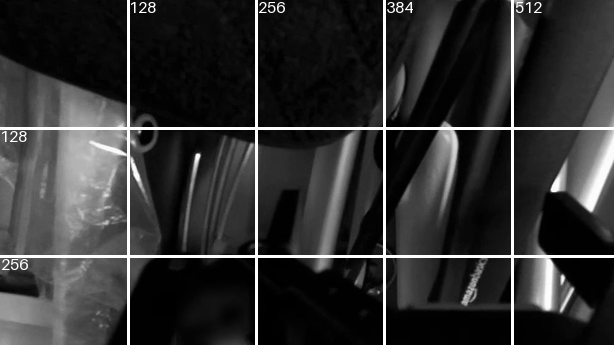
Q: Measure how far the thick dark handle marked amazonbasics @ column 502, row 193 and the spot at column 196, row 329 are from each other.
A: 12.1 cm.
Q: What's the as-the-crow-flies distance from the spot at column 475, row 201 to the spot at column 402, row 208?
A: 3.7 cm.
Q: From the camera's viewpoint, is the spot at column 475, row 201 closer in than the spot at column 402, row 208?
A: Yes.
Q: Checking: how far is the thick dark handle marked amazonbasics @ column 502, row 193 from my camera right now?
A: 16.8 cm.
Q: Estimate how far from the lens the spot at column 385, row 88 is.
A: 14.4 cm.
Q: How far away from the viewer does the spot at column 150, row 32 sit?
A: 13.7 cm.
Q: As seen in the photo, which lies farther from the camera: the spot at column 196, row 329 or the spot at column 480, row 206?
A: The spot at column 480, row 206.
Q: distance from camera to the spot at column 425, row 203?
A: 18.8 cm.
